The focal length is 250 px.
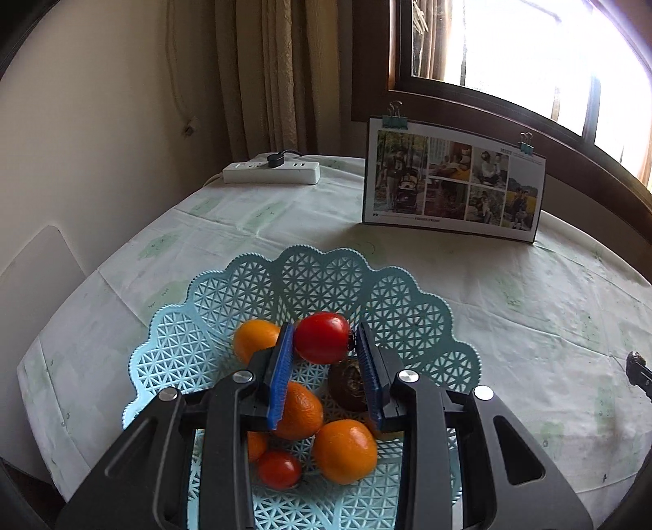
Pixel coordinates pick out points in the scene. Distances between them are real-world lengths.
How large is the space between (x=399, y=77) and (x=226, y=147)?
2.056 ft

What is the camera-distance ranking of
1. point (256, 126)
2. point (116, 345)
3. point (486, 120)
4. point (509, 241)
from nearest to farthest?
point (116, 345) < point (509, 241) < point (486, 120) < point (256, 126)

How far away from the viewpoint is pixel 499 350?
179 millimetres

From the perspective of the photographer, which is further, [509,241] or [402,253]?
[509,241]

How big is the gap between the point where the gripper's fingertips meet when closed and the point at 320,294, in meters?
0.07

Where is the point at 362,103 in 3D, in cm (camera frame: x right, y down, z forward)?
(12.0, -50.6, 64.9)

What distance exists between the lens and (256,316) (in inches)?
7.67

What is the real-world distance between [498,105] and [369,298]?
811mm

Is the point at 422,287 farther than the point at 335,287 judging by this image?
Yes

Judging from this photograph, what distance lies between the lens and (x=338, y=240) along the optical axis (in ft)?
0.98

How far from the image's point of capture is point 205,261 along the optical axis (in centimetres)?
27.4

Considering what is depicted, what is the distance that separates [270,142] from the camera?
0.69 metres

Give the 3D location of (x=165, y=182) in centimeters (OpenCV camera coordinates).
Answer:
(-46.2, -24.9, 59.5)

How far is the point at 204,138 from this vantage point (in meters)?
0.65

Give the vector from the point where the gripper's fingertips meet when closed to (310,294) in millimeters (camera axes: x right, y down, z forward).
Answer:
(-10, -13, 72)

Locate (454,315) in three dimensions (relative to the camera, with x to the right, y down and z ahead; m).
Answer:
(0.126, 0.046, 0.213)

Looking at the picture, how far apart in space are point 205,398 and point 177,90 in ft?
2.60

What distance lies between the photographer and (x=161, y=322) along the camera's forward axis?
14.7 centimetres

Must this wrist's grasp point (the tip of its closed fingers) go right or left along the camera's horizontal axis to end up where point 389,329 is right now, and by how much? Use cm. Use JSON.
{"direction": "right", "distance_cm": 5.0}

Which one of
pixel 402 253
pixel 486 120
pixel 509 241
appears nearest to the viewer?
pixel 402 253

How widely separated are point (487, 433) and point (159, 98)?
0.82m

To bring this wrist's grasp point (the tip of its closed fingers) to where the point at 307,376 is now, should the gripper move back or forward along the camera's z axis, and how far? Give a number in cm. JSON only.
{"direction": "forward", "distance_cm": 4.2}

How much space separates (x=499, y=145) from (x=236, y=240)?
0.38 m

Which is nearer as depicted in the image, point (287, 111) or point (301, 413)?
point (301, 413)

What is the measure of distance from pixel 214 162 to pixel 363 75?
1.812ft

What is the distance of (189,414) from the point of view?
0.06 meters

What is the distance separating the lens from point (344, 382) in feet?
0.48
